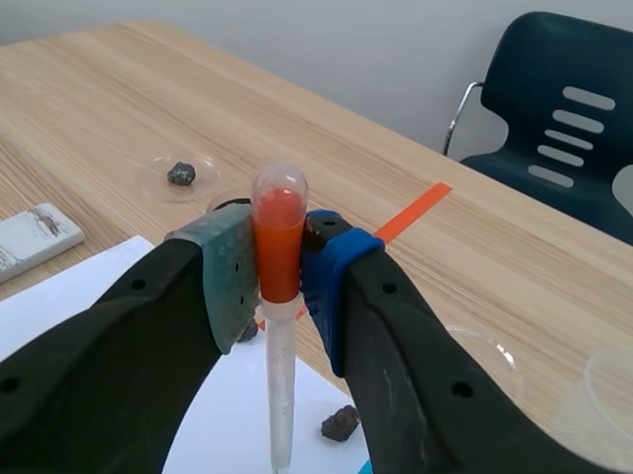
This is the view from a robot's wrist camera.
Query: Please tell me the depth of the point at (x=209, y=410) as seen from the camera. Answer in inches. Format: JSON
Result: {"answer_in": 14.9}
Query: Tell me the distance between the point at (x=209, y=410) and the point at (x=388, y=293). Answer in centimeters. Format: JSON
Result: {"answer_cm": 32.5}
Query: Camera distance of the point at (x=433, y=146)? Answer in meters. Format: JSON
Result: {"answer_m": 1.387}
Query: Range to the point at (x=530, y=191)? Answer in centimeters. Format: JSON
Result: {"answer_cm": 119.2}
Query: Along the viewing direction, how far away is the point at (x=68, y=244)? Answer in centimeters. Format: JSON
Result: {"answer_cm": 47.6}
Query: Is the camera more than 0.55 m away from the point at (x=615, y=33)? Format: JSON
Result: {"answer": true}
